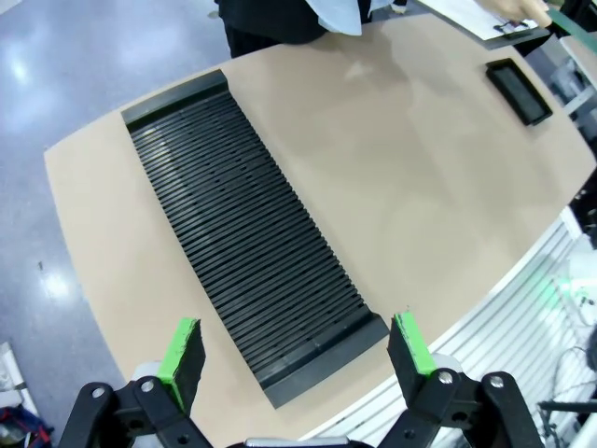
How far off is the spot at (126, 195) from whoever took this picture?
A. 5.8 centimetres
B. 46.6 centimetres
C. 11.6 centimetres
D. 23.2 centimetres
B
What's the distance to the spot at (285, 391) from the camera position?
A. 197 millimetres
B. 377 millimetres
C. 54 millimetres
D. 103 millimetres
B
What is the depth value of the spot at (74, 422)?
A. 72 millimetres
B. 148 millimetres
A
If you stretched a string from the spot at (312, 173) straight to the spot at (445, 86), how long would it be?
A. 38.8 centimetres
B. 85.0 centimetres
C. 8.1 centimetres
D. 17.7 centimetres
A
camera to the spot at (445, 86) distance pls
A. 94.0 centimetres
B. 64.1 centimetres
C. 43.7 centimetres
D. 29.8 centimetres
B
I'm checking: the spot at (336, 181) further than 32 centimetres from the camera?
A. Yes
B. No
A
